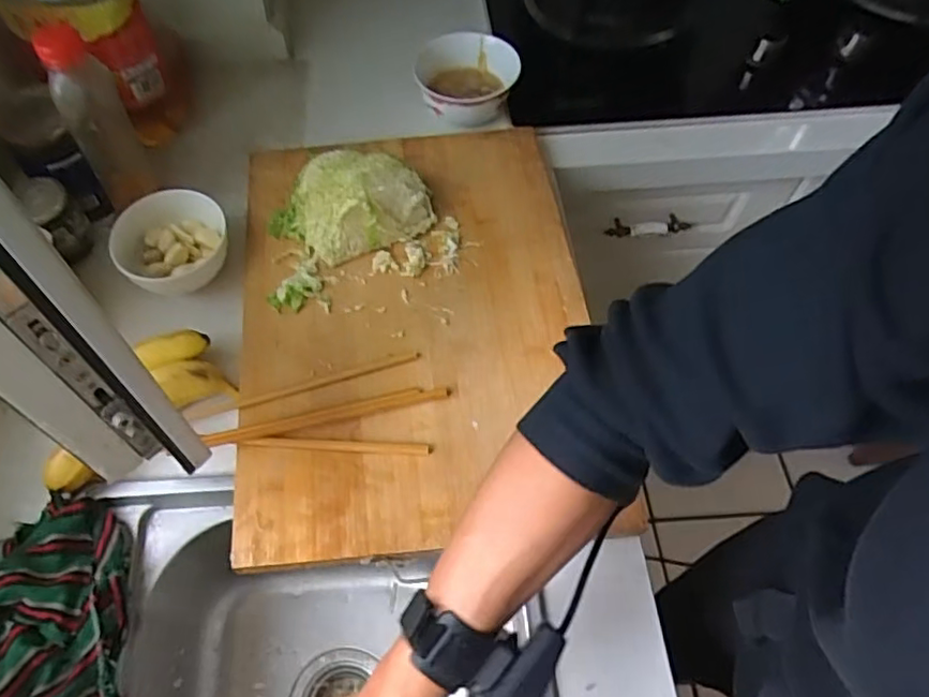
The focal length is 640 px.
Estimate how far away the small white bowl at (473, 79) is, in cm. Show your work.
Edge pixels: (414, 75), (520, 75)
Real size ~ 12.8 cm
Apparent size = 520 - 414 = 106 px
Distance from the camera = focal length * real size / apparent size = 640 * 12.8 / 106 = 77.3 cm
